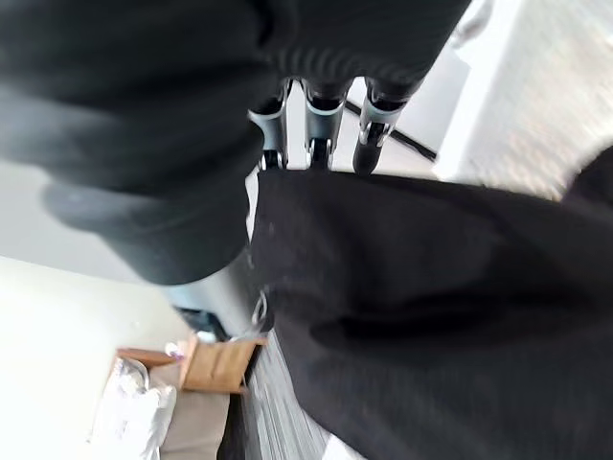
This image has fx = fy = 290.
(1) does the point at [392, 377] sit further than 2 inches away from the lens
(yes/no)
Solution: yes
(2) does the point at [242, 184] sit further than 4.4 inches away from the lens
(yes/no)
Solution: no
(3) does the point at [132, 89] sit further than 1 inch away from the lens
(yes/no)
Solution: yes
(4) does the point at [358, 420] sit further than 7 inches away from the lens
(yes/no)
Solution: no
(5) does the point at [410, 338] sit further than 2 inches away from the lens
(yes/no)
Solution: yes
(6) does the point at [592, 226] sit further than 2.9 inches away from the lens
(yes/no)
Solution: yes
